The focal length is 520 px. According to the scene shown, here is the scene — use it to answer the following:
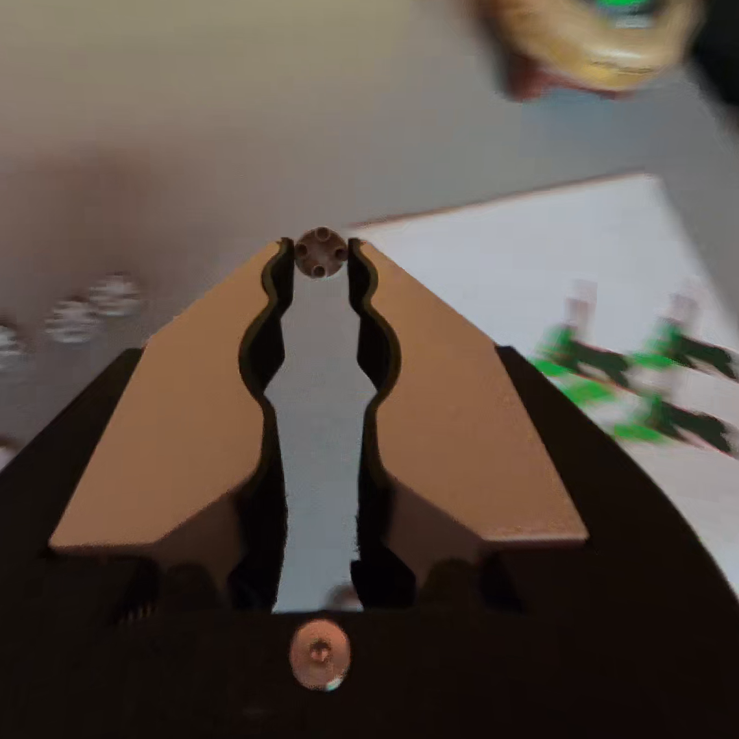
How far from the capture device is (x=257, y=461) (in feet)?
0.249

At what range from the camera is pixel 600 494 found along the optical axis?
0.247ft

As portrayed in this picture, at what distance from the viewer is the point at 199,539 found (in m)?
0.068

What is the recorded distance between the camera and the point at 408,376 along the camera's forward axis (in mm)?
90

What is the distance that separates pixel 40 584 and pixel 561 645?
0.056 metres

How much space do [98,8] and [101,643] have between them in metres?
0.277

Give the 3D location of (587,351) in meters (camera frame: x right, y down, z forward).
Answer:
(0.098, -0.012, 0.248)

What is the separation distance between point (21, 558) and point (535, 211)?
0.253m

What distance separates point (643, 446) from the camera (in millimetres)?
241

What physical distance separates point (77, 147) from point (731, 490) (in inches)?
12.34

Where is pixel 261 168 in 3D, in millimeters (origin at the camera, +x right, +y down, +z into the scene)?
(-49, -93, 223)

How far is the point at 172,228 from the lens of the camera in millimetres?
206

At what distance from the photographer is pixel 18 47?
7.96 inches

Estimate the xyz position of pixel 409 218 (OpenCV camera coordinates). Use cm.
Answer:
(1.8, -7.3, 23.8)

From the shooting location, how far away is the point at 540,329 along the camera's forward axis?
0.801ft

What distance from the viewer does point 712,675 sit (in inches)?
2.37
